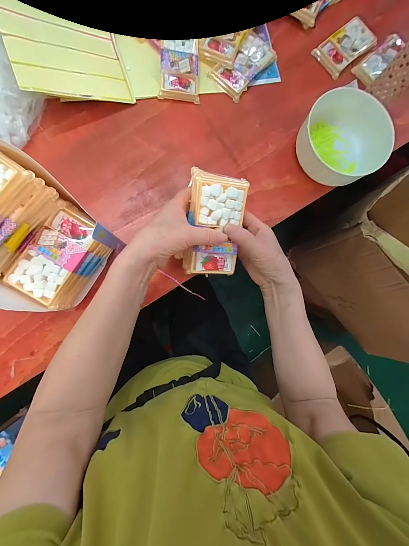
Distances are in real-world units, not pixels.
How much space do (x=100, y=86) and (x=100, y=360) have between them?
0.459m

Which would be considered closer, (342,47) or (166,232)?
(166,232)

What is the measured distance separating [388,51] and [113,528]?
867 mm

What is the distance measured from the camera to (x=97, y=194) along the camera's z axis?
38.6 cm

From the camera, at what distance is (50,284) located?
0.304 meters

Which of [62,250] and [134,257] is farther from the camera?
[62,250]

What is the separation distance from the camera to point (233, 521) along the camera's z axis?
16.0 centimetres

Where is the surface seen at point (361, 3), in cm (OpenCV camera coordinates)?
(35.3, -60.3, 49.6)

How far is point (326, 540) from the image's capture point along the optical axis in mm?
157

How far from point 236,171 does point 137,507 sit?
470mm

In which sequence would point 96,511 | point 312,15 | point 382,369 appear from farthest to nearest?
point 382,369 > point 312,15 > point 96,511

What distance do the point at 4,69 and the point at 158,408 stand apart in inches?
22.86

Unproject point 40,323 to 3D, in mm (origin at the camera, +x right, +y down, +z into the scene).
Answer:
(-268, 82, 362)

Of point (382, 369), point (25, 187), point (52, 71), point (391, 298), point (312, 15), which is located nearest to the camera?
point (25, 187)

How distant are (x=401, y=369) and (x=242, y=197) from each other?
155.0cm

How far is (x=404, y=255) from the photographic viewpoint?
83.7 centimetres

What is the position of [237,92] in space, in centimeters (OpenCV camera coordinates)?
(6.4, -35.2, 43.4)

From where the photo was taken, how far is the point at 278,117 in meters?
0.455

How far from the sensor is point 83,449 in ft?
0.771

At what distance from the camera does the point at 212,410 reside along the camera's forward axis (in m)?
0.282

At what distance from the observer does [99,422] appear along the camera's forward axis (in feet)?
0.882

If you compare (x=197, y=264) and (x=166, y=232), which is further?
(x=197, y=264)

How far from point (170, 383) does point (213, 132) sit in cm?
47.9
